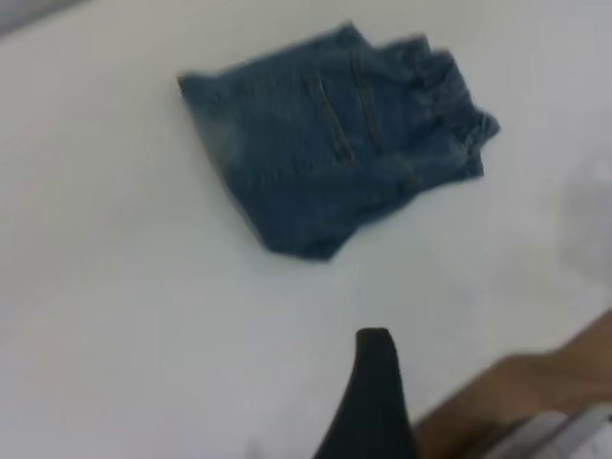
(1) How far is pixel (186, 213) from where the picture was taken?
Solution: Somewhere near 55.7 centimetres.
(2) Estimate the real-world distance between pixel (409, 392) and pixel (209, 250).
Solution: ~22.2 centimetres
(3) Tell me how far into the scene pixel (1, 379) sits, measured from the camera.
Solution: About 47.8 centimetres.
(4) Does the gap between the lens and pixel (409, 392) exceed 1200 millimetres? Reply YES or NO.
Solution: NO
